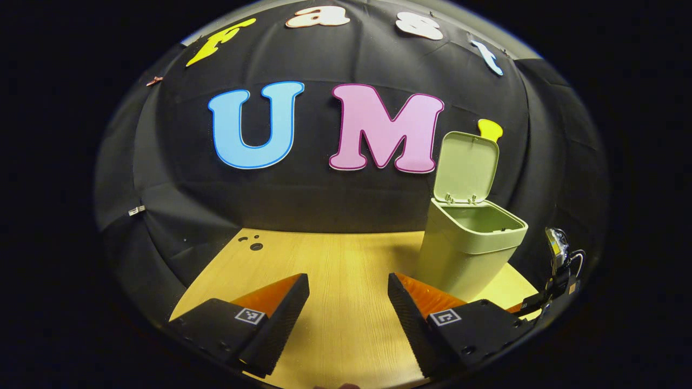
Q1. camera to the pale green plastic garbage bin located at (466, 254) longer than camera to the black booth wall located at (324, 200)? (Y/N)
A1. N.

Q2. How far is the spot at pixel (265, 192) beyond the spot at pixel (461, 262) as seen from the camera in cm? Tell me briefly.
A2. Close to 32.8 centimeters.

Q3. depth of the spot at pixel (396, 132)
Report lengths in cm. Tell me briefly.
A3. Its depth is about 46.8 centimeters.

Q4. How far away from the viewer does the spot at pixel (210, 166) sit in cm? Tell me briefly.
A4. Somewhere near 47.9 centimeters.

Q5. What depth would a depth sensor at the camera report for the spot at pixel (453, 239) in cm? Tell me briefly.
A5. Maybe 26.1 centimeters.

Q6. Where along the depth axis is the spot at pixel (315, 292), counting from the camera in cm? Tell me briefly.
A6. Its depth is about 39.4 centimeters.

